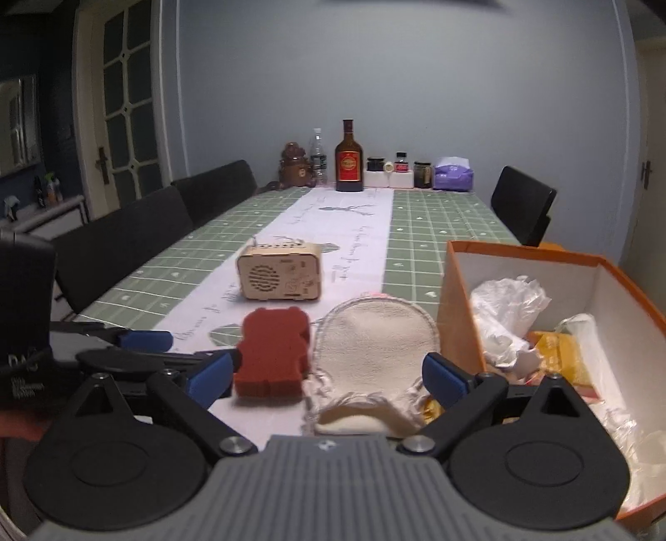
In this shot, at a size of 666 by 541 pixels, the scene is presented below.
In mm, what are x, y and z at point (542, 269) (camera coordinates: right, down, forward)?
(243, -12, 293)

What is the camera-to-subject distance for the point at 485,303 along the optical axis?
0.30 meters

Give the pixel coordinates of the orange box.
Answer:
[458,291]

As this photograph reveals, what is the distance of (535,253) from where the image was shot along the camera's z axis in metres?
0.29

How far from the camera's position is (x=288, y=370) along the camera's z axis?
0.27m

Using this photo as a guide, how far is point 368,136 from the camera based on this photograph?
1.08m

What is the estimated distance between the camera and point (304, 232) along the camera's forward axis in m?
0.68

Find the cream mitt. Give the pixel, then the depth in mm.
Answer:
(371,358), 290 mm

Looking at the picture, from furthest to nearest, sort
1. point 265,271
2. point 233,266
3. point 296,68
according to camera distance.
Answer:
point 296,68 → point 233,266 → point 265,271

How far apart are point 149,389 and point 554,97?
1.41 meters

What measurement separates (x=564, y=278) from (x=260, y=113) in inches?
47.02

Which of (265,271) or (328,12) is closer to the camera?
(265,271)

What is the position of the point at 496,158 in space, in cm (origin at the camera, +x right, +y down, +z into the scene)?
(64.3, -46.7, 100.8)

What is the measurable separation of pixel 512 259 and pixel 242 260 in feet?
1.09

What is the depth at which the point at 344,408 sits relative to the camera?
0.25m

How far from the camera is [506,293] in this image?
11.36 inches

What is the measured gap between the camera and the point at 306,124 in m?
1.10

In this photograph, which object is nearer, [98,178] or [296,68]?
[296,68]

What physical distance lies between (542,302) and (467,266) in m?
0.10
